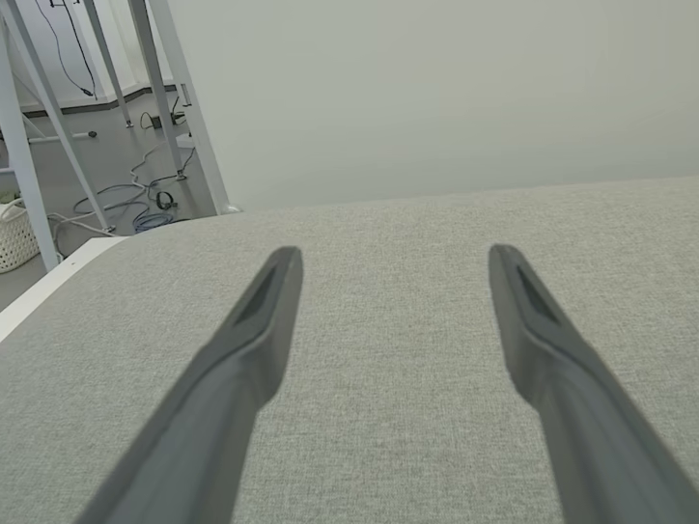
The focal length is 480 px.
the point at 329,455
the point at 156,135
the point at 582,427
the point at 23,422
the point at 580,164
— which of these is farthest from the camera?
the point at 156,135

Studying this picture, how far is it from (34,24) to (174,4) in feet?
7.018

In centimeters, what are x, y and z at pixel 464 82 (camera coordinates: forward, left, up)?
(63.5, -16.2, 25.3)

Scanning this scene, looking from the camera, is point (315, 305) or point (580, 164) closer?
point (315, 305)

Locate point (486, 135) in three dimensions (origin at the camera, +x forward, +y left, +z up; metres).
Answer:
(0.672, -0.202, 0.188)

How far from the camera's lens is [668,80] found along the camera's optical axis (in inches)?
22.71

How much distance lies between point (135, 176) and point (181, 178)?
226 mm

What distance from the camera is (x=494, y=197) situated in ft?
1.529

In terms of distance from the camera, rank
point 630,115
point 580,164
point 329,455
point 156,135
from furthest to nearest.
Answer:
point 156,135
point 580,164
point 630,115
point 329,455

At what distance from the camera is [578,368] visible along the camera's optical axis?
0.072m

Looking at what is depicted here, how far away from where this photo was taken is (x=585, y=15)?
1.824 ft

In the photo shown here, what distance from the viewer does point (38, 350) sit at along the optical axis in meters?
0.379

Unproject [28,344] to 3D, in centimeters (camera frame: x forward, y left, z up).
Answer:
(39.5, 25.9, -6.6)

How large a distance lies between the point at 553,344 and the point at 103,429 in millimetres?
295

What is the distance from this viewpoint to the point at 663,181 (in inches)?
17.87

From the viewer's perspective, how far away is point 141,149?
2154 mm

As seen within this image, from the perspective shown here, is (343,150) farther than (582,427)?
Yes

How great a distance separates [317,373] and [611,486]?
24.6 centimetres

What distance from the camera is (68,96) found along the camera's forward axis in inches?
96.99

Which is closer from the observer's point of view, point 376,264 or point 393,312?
point 393,312

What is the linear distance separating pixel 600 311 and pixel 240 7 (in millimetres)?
607

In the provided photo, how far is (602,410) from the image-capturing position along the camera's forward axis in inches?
2.58

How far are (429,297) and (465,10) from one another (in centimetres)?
44.1
